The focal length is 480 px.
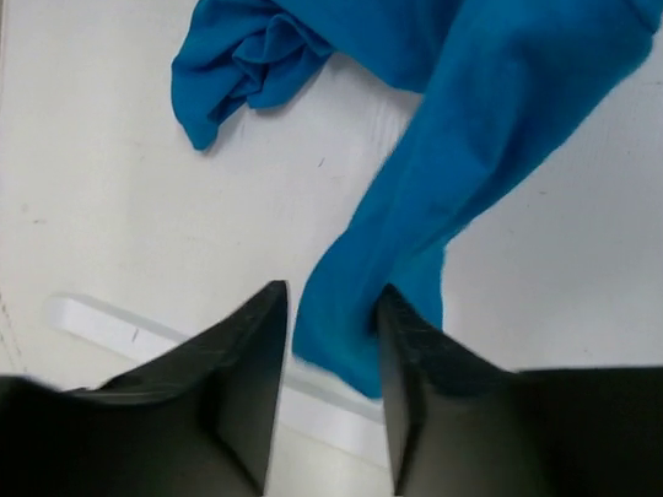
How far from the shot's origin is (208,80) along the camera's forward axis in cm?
34.7

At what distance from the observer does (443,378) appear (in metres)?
0.07

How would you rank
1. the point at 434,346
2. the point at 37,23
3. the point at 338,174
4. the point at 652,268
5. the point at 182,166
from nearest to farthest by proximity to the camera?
the point at 434,346 < the point at 652,268 < the point at 338,174 < the point at 182,166 < the point at 37,23

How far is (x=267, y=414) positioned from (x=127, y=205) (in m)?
0.35

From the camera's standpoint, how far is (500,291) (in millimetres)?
316

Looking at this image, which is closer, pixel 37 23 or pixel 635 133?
pixel 635 133

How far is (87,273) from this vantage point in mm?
440

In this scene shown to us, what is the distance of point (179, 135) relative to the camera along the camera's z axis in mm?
400

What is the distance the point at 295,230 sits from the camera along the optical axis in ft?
1.20

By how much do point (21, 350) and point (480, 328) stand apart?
1.416 feet

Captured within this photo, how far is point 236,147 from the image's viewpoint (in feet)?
1.25

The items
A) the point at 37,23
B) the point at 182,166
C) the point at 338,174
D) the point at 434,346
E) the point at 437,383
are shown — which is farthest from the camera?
the point at 37,23

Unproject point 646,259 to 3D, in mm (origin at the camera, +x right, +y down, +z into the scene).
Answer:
(192, 7, 285)

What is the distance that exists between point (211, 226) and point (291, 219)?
0.233 ft

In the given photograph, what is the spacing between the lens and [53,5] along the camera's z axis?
445mm

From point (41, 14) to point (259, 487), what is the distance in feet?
1.65

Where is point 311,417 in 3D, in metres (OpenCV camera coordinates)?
(-0.014, 0.122, 0.348)

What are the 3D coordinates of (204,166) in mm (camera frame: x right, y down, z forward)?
(-103, -67, 393)

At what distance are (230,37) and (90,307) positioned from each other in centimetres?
25.6

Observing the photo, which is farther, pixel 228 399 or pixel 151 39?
pixel 151 39

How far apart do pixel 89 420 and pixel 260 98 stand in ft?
1.08

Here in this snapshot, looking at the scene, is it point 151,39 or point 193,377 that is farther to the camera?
point 151,39

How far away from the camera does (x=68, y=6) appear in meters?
0.44
